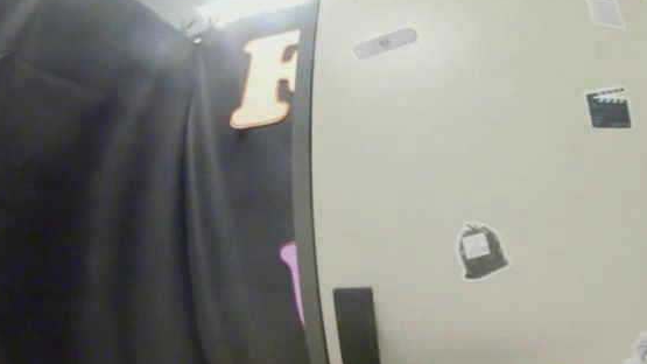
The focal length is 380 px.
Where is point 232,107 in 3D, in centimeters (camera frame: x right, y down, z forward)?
(-26.3, -23.6, 103.6)

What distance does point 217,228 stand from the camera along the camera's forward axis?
0.98 meters

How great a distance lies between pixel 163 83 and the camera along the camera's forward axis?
100.6 centimetres

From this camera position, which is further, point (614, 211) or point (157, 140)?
point (157, 140)

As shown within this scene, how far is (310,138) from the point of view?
0.35m

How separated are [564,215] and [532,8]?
0.24 meters

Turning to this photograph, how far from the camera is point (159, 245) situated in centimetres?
93.2

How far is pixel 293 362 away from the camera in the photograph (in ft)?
2.82

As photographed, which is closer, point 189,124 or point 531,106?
point 531,106

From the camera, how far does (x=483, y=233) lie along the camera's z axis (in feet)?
0.93

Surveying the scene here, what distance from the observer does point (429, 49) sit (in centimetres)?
32.3

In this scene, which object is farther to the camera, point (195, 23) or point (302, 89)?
point (195, 23)

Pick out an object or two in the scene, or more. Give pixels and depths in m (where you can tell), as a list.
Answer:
- black cloth wall [74, 242]
- shoe cabinet [505, 252]: 0.275 m
- dark vertical handle [360, 359]: 0.300 m

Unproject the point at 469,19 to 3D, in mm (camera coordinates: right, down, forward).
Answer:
(123, -183, 317)

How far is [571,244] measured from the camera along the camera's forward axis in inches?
10.18

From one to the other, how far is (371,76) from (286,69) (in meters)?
0.71

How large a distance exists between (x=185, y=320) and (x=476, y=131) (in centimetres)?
93.4

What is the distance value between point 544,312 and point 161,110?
1.05 metres
